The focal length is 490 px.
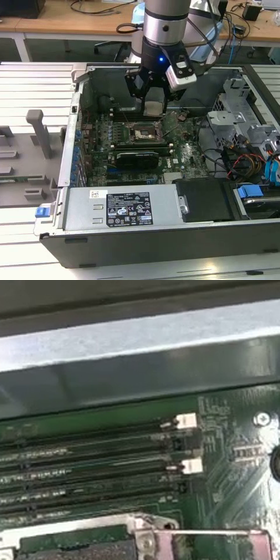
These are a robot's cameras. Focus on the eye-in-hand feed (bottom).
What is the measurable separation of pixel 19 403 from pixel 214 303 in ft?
0.429

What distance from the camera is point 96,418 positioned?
24.4cm

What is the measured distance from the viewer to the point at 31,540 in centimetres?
23.5

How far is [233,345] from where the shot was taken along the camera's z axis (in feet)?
0.341

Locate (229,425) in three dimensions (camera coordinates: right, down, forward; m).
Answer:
(0.044, 0.003, 0.251)

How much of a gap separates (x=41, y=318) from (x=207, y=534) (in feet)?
0.577

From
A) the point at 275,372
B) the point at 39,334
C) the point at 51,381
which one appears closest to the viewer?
the point at 39,334

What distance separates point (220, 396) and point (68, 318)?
6.50 inches

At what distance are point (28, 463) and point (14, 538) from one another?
38 mm

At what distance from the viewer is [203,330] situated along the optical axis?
9.8cm

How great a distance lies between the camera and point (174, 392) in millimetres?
245

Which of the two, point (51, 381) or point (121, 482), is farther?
point (121, 482)

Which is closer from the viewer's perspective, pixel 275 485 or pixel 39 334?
pixel 39 334

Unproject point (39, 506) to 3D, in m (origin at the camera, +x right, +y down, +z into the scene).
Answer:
(-0.050, 0.043, 0.237)

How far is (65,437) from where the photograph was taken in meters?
0.241

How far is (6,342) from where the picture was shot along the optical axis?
94 millimetres

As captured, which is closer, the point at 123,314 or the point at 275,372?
the point at 123,314

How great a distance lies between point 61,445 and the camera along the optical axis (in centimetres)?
24.1

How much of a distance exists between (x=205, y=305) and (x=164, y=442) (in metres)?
0.148

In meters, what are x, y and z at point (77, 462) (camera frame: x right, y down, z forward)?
(-0.031, 0.021, 0.241)

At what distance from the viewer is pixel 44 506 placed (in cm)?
23.7

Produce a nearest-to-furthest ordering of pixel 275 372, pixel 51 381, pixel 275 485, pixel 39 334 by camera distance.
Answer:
pixel 39 334
pixel 51 381
pixel 275 372
pixel 275 485

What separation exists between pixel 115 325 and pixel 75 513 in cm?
15.8
